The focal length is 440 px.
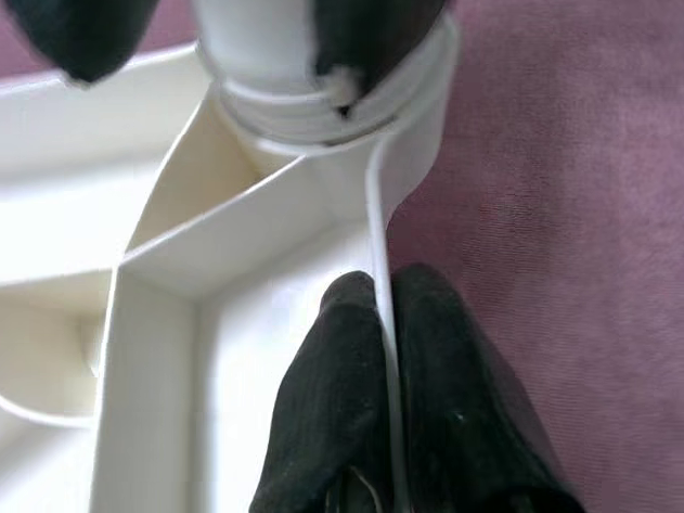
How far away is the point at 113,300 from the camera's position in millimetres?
120

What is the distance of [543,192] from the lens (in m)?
0.177

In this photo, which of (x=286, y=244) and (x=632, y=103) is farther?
(x=632, y=103)

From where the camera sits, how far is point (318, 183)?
0.116 m

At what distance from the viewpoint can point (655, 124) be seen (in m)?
0.180

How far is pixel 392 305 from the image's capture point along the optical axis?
0.247 feet

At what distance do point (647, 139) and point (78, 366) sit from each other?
9.19 inches

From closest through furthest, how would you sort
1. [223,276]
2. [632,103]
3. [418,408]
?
[418,408], [223,276], [632,103]

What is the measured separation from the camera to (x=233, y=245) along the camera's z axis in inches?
5.14

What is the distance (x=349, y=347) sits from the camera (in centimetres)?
6.4

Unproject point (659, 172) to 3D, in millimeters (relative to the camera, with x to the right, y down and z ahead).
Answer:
(124, -33, 169)

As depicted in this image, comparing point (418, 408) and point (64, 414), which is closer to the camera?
point (418, 408)

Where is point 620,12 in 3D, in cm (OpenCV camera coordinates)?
(13.6, -11.9, 21.3)

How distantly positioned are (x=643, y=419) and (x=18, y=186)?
269 millimetres

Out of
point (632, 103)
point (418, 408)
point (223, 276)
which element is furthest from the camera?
point (632, 103)

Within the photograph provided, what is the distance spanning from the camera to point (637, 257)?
157 mm

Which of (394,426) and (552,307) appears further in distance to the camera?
(552,307)

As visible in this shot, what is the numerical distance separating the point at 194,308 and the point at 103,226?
0.080 metres

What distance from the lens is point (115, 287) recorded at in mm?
122

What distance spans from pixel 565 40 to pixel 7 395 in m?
0.268

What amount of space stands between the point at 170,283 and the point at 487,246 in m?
0.115

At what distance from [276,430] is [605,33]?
240 millimetres

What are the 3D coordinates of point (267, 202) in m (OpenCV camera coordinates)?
(-0.020, -0.014, 0.119)
